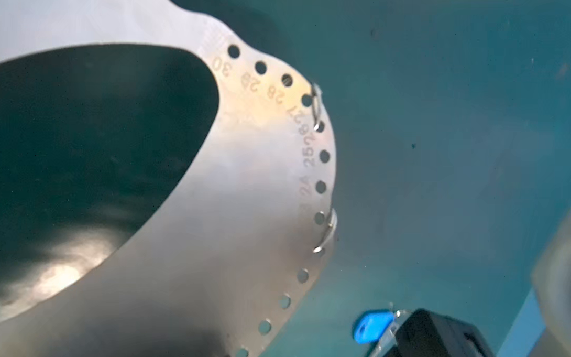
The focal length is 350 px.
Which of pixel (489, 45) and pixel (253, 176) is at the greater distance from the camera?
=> Pixel (489, 45).
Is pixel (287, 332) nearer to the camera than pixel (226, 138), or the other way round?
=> Pixel (226, 138).
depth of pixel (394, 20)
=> About 17.7 cm.
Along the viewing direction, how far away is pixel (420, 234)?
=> About 27.6 cm.
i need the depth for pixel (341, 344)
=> About 25.2 cm.
